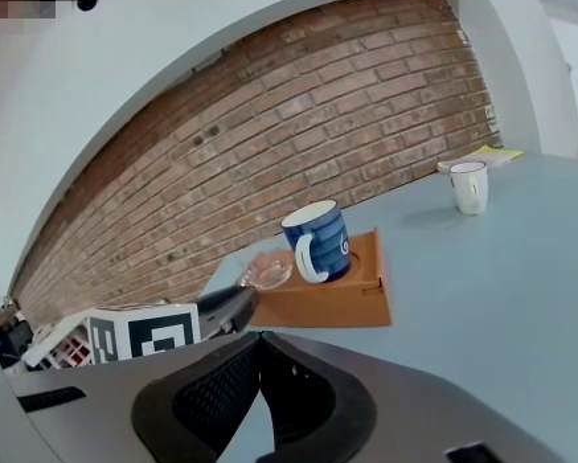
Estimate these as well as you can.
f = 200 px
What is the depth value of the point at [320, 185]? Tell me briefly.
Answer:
Maybe 68.2 cm.
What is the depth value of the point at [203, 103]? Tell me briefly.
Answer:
Maybe 58.8 cm.
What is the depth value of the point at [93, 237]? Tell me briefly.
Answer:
Maybe 78.4 cm.
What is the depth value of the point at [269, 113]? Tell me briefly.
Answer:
Maybe 60.3 cm.
